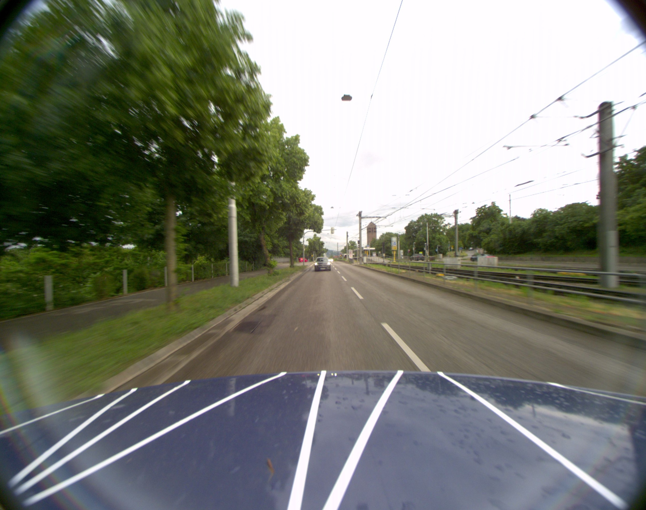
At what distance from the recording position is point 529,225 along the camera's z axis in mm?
31783

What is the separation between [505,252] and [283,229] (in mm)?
37245

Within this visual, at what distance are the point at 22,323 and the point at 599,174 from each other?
2004 centimetres

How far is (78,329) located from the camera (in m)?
5.57

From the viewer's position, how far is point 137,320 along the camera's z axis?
5627 mm

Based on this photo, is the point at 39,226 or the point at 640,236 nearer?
the point at 39,226

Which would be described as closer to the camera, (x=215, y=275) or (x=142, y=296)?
(x=142, y=296)

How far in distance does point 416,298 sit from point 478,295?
6.48 feet

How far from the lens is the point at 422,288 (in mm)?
10622

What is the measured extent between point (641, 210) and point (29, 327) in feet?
130

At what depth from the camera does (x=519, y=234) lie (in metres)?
34.0

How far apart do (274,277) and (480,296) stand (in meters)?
12.1

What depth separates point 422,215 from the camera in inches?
3130

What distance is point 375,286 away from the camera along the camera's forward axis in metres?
11.8

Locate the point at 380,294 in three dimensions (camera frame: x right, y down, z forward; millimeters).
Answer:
(2338, 1552, 9428)

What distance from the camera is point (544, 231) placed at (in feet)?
98.2

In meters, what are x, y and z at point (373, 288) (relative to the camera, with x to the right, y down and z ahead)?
(2.43, 1.53, 11.12)

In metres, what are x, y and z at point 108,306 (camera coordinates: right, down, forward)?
(-7.47, 1.70, 7.86)

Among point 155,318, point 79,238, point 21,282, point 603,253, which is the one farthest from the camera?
point 21,282

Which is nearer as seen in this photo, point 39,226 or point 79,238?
point 39,226

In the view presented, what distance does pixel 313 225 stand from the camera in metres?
25.9

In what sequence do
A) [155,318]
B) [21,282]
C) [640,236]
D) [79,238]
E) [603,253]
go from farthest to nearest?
[640,236], [21,282], [603,253], [79,238], [155,318]

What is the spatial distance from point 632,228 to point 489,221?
27074 millimetres
